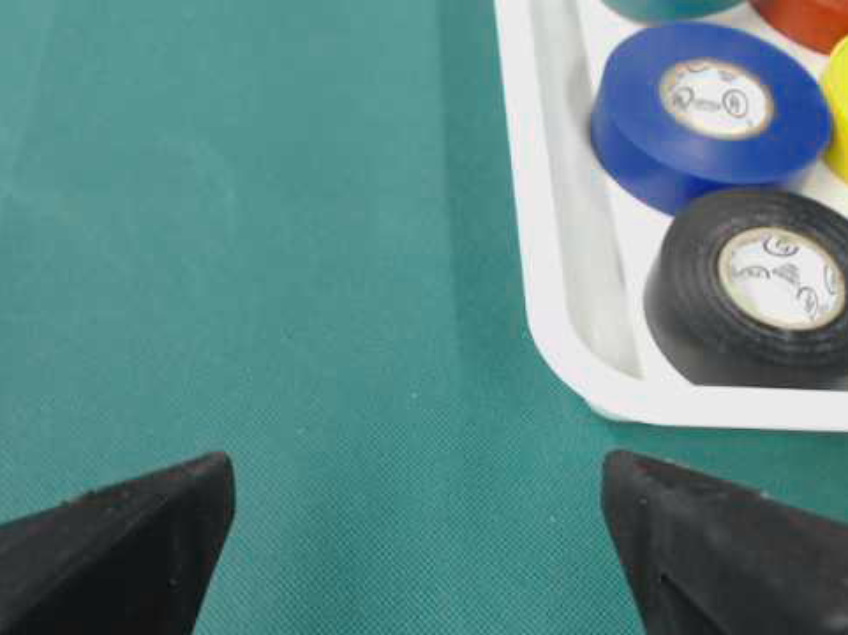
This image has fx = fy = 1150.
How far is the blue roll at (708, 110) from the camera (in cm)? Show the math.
True size ≈ 7.5 cm
Edge pixels: (593, 136), (817, 86)
Size in the image = √((817 - 593)² + (136 - 86)²) = 230 px
Distance from the camera = focal length × true size / size in the image = 1150 × 7.5 / 230 = 37.5 cm
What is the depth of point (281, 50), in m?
0.387
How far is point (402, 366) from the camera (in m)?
0.323
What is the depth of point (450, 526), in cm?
29.7
